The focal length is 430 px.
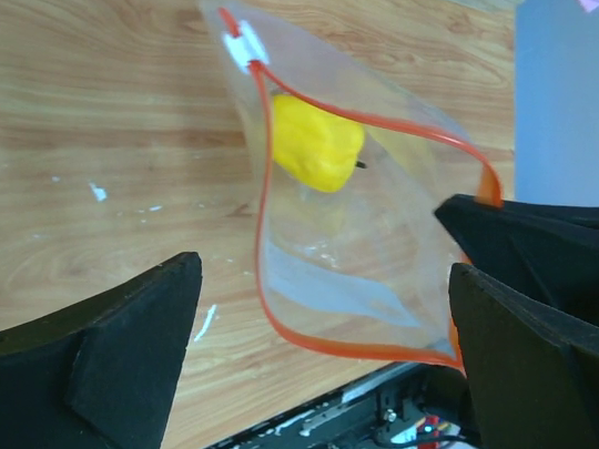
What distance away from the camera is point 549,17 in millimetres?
662

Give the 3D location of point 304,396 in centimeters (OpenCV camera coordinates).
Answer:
(0.5, 17.7, 44.8)

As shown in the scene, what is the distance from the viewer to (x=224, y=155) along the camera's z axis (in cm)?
37.6

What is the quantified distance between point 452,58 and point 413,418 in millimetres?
475

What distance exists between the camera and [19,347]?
0.237 feet

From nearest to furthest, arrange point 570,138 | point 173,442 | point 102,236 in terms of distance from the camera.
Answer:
point 102,236, point 173,442, point 570,138

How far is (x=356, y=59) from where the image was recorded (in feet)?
1.504

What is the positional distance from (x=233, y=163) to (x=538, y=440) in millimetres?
328

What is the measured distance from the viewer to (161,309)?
122mm

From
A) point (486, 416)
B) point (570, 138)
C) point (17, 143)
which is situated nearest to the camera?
point (486, 416)

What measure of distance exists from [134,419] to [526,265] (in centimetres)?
17.3

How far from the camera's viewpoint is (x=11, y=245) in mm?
290

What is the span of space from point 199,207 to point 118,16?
0.504 ft

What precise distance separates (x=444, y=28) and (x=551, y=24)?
0.827ft

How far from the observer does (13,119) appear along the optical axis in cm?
28.5

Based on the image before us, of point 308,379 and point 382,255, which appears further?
point 382,255

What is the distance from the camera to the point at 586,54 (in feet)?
2.056

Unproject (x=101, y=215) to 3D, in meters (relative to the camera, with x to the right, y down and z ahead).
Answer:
(-0.143, -0.007, 0.321)

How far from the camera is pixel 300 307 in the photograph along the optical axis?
440mm

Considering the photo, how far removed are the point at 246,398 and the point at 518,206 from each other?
30.8 cm

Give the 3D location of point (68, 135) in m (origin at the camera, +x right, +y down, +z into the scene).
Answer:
(-0.159, -0.061, 0.304)

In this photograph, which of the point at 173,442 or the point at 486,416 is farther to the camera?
the point at 173,442

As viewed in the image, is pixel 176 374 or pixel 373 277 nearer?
pixel 176 374
